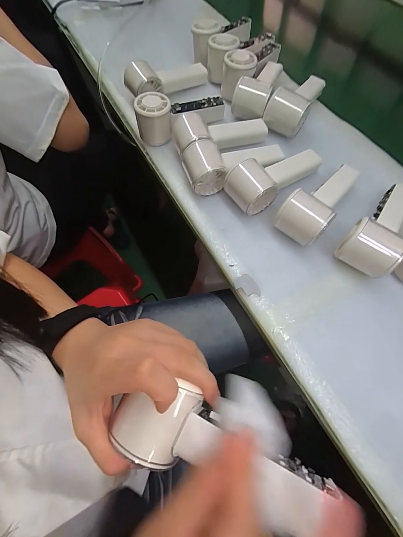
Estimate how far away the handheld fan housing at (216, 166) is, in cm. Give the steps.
Opposite edges: (192, 189), (278, 145)
Actual size ≈ 14.3 cm
Size in the image = √((278 - 192)² + (189 - 145)²) = 97 px
Focal length ≈ 250 px
Distance = focal length · actual size / size in the image = 250 · 14.3 / 97 = 36.9 cm
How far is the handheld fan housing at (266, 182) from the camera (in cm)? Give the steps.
Opposite edges: (238, 206), (312, 150)
Actual size ≈ 13.3 cm
Size in the image = √((312 - 238)² + (206 - 150)²) = 93 px
Distance = focal length · actual size / size in the image = 250 · 13.3 / 93 = 35.8 cm
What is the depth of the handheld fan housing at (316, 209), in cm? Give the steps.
Opposite edges: (345, 164), (290, 238)
Actual size ≈ 12.5 cm
Size in the image = √((345 - 290)² + (238 - 164)²) = 92 px
Distance = focal length · actual size / size in the image = 250 · 12.5 / 92 = 34.0 cm
